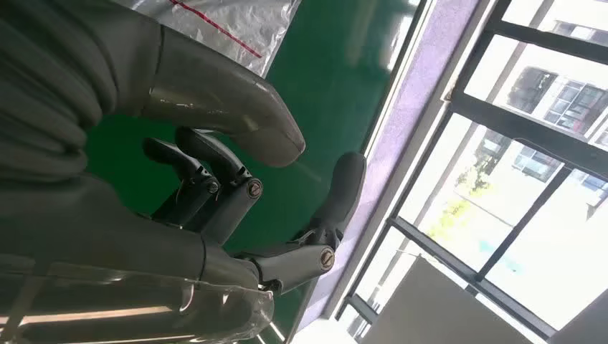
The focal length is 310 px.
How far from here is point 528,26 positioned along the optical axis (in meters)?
1.775

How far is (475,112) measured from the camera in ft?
6.539

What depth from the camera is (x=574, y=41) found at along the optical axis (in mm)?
1648

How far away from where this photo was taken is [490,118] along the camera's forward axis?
1941 mm

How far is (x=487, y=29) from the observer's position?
74.93 inches

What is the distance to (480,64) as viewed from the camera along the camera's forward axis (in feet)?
6.471
